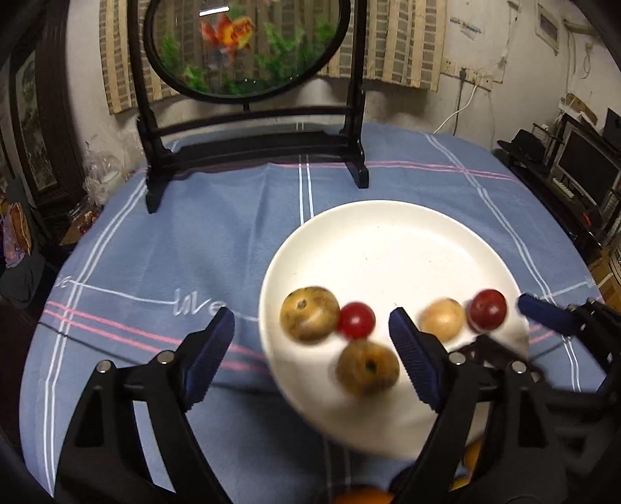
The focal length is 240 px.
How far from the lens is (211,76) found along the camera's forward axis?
0.856 ft

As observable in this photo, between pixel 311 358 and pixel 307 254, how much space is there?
0.10m

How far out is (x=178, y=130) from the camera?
0.31 meters

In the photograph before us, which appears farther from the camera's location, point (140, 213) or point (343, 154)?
point (343, 154)

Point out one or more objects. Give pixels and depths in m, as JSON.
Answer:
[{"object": "pale fruit", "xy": [443, 319], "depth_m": 0.166}, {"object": "red tomato", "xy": [356, 320], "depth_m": 0.167}, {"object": "red fruit", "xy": [488, 310], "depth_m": 0.159}, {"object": "round goldfish panel", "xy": [248, 47], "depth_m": 0.240}, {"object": "white plate", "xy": [388, 240], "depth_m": 0.253}]

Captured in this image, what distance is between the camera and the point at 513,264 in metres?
0.23

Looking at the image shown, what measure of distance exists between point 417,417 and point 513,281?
0.560ft

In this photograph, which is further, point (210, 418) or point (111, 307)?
point (111, 307)

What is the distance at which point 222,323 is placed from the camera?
9.7 cm

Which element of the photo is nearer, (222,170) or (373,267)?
(373,267)

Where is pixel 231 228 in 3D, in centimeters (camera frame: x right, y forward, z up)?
(-9.4, 27.4, 2.1)

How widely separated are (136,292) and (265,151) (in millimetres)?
280

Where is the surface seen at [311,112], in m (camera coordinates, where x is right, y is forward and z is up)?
(0.002, 0.328, 0.206)

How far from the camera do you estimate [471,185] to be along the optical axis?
346 mm

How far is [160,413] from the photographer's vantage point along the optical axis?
0.04 m

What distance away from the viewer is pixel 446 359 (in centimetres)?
6.9

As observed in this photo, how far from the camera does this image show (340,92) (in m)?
0.83

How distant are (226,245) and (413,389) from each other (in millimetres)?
233
